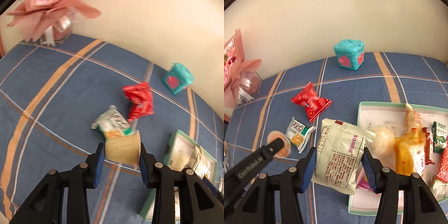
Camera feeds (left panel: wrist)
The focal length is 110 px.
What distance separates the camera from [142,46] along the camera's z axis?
0.363 m

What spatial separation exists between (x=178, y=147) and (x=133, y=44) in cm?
41.1

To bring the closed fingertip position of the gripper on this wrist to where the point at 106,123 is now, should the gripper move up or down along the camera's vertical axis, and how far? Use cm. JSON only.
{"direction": "up", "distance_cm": 2.1}

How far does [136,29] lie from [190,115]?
38.2 centimetres

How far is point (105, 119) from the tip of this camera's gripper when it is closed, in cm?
7.8

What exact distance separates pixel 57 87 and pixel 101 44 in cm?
24.5

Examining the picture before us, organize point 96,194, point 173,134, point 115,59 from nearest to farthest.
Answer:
1. point 96,194
2. point 173,134
3. point 115,59

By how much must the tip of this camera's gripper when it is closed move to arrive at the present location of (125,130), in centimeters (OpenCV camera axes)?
(1.7, -0.9, 6.9)

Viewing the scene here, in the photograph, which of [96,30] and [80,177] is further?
[96,30]

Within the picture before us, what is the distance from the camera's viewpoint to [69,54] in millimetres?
288

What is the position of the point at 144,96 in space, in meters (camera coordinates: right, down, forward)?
(0.066, -0.032, 0.210)

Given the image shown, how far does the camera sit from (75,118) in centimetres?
21.0

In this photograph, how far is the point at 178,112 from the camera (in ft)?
0.934

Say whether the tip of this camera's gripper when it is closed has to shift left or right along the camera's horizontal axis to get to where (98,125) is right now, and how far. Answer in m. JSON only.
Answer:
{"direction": "left", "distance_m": 0.035}

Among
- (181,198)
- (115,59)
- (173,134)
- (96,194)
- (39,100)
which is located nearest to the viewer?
(181,198)

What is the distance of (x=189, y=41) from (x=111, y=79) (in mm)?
346

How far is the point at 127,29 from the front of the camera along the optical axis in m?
0.324

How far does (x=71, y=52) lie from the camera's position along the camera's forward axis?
0.293 metres

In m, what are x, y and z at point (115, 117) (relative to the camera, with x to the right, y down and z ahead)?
(0.007, 0.011, 0.203)

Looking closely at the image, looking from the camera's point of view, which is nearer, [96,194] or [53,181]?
[53,181]

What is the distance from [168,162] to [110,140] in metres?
0.159

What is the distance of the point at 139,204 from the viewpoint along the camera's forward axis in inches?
6.13

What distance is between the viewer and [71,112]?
212 millimetres

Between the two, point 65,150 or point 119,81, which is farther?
point 119,81

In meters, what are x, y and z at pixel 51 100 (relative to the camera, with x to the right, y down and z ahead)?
(-0.138, -0.026, 0.212)

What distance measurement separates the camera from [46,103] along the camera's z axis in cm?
20.6

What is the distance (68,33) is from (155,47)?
1.204 ft
